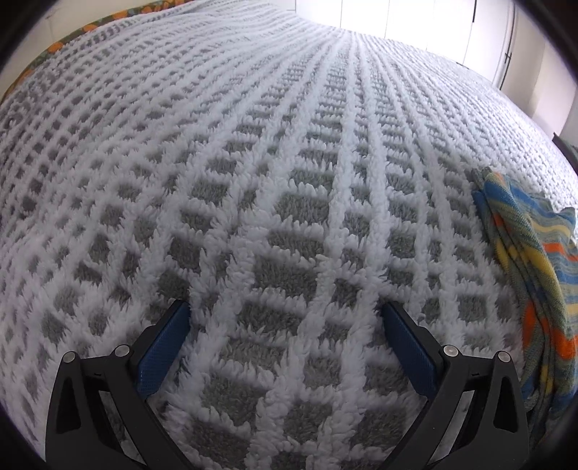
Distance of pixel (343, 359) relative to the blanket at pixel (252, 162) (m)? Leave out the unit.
0.108

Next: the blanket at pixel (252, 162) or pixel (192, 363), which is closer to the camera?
pixel (192, 363)

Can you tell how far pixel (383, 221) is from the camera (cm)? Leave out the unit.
10.1

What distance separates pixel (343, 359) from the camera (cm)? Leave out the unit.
6.8

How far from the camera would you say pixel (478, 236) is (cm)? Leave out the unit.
10.0

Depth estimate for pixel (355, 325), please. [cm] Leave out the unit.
7.5

